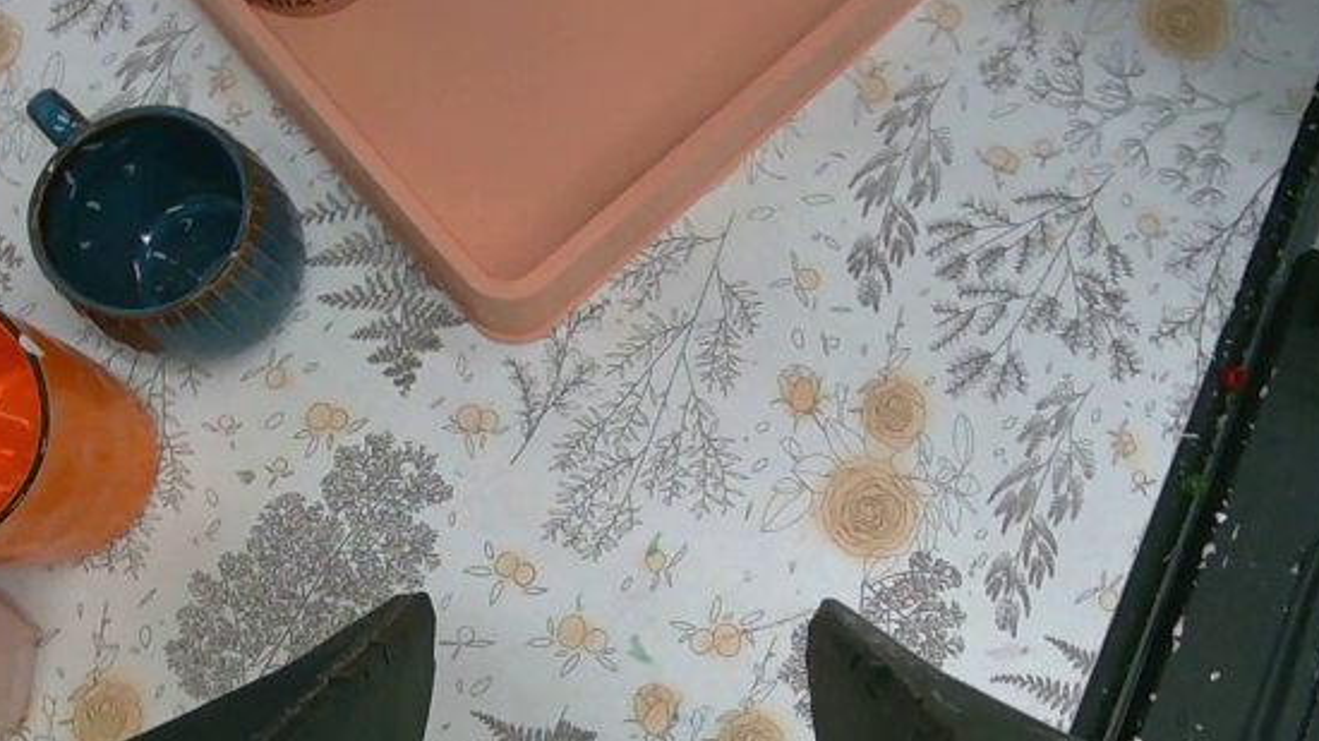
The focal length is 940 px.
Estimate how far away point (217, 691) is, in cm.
36.1
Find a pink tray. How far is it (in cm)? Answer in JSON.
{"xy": [540, 82], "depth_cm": 37.6}
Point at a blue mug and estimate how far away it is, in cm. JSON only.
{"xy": [169, 233], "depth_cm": 37.2}
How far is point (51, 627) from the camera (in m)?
0.362
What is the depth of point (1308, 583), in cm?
37.6
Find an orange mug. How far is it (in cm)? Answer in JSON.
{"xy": [3, 449], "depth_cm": 36.2}
